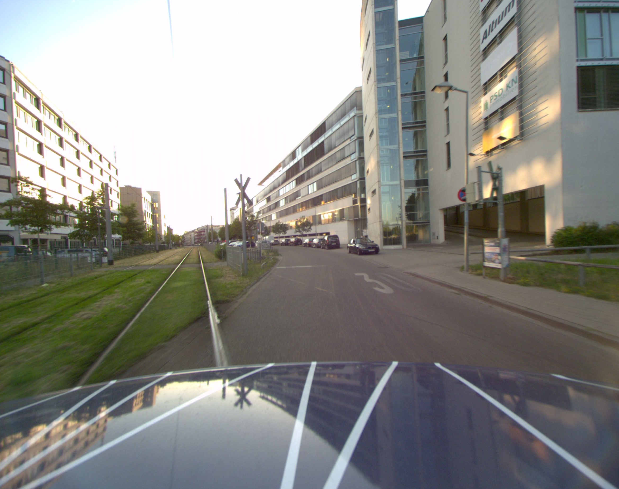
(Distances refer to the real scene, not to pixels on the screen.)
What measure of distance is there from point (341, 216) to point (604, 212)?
31.4 m

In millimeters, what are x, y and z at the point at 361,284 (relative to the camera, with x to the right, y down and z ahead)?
(1917, 1450, 8768)

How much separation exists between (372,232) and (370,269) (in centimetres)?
1488

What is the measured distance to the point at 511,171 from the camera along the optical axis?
48.5 ft

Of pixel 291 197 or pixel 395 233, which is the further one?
pixel 291 197

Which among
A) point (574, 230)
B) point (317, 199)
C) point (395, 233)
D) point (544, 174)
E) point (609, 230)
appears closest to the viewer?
point (609, 230)

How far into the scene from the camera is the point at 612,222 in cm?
1172

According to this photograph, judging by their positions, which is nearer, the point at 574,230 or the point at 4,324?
the point at 4,324

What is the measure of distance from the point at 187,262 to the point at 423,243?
24561 millimetres

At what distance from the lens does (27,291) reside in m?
9.44

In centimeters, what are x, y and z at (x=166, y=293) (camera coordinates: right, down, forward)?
(-473, 161, 812)

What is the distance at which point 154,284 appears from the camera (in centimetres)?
985

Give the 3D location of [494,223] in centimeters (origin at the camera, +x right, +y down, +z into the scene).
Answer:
(2260, -252, 2865)

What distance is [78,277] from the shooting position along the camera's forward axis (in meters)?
13.3

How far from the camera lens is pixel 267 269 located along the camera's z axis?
43.6ft

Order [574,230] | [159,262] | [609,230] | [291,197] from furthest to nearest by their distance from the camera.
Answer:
[291,197] > [159,262] > [574,230] > [609,230]

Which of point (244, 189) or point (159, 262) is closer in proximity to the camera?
point (244, 189)

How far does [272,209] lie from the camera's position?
7904 centimetres

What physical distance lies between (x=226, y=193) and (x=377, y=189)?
48.6ft

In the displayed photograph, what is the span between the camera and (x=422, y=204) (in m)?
27.5

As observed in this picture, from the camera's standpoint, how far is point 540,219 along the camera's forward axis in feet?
74.5

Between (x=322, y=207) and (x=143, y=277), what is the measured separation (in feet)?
126

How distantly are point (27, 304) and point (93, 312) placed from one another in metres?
3.26
